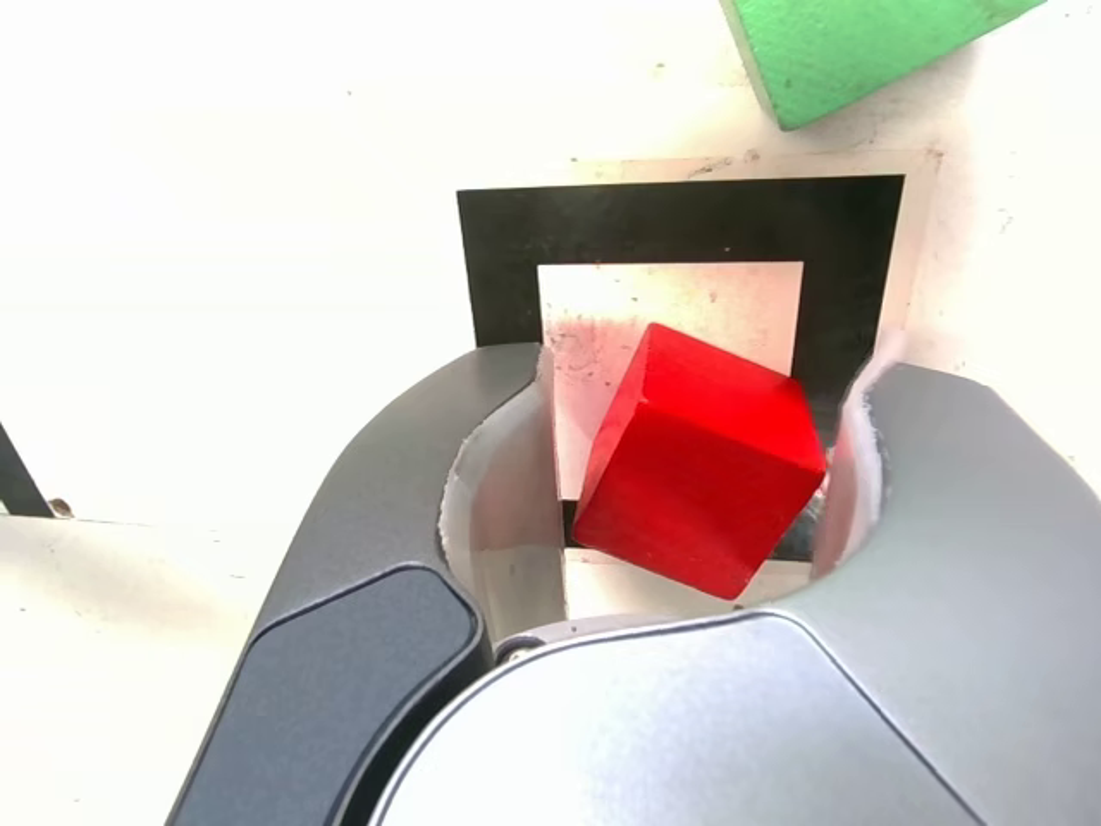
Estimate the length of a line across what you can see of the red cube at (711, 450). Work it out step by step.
Actual span ≈ 5.4 cm
Endpoints: (663, 573), (748, 360)
Span in pixels = √((748 - 663)² + (573 - 360)²) = 229 px
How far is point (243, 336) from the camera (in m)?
0.189
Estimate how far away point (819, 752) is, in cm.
5.1
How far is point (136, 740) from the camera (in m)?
0.313
